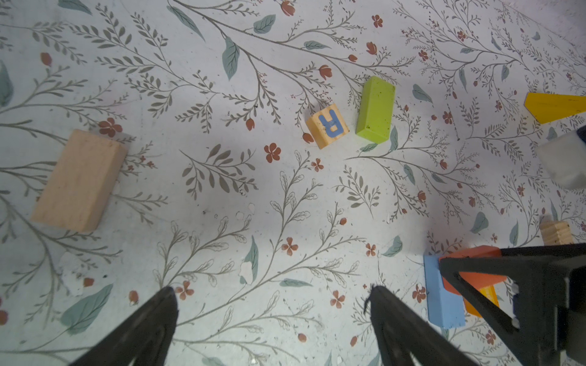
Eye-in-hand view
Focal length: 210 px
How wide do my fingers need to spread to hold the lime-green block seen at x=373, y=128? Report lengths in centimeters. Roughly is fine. 3 cm
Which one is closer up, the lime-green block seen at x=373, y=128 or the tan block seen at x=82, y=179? The tan block
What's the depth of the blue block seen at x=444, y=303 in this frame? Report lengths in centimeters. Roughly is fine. 20 cm
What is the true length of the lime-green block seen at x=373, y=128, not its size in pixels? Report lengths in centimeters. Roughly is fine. 6 cm
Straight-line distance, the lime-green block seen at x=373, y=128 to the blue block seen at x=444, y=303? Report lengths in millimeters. 171 mm
